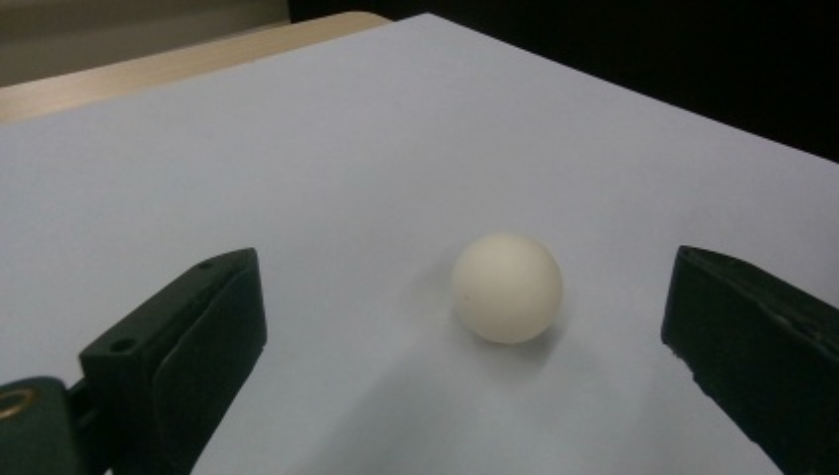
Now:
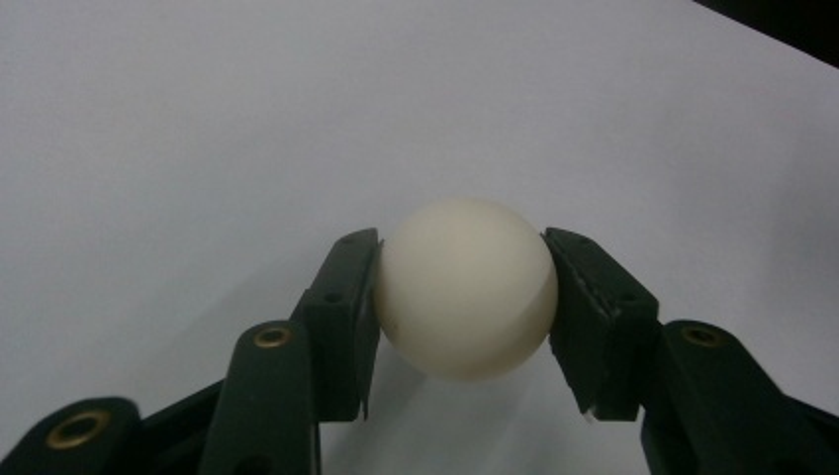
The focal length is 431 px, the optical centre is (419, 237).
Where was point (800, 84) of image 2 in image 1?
[831, 190]
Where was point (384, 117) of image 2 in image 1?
[412, 239]
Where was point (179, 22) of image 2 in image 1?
[242, 161]
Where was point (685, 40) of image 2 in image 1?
[704, 153]
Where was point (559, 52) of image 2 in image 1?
[577, 171]
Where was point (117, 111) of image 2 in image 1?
[184, 240]
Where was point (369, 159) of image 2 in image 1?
[395, 278]
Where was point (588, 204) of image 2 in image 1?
[610, 320]
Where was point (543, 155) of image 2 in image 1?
[562, 271]
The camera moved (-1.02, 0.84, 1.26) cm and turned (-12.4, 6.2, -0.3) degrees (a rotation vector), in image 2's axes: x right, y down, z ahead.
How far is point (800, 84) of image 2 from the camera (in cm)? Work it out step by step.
Same point in image 1: (831, 190)
Lens distortion: small
With the camera's turn undone = (831, 190) rotated by (12.4, -6.2, 0.3) degrees = (766, 103)
Parallax in x = 766 - 800 = -34 px
Pixels from centre = 766 - 419 = 347 px
Depth = (focal length * move right - pixels from centre * move ahead) / parallax = (431 * (-1.02) - 347 * 1.26) / (-34) = (-439.62 - 437.22) / (-34) = -876.84 / (-34) = 25.8 cm
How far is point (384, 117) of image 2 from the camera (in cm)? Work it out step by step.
Same point in image 1: (412, 239)
Lens distortion: small
With the camera's turn undone = (412, 239) rotated by (12.4, -6.2, 0.3) degrees = (364, 144)
Parallax in y = 144 - 117 = 27 px
Pixels from centre = 144 - 237 = -93 px
Depth = (focal length * move down - pixels from centre * move ahead) / parallax = (431 * 0.84 - (-93) * 1.26) / 27 = (362.04 - (-117.18)) / 27 = 479.22 / 27 = 17.7 cm
